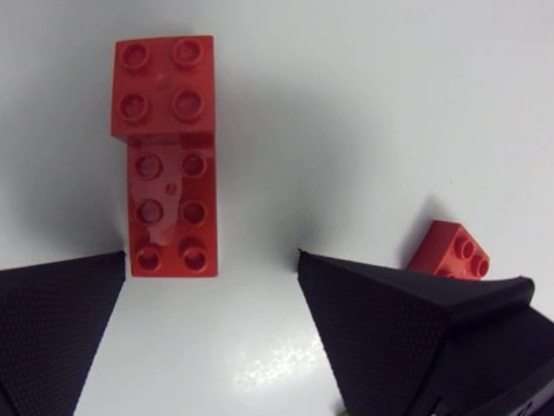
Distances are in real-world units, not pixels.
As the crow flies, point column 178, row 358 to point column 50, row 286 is 0.07 m.
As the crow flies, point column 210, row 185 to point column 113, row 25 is 0.08 m.
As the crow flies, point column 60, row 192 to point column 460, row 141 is 0.18 m.
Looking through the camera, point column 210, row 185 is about 0.10 m away.
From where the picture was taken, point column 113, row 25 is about 0.10 m away.
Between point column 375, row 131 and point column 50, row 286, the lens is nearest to point column 50, row 286.
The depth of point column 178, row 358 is 0.12 m.
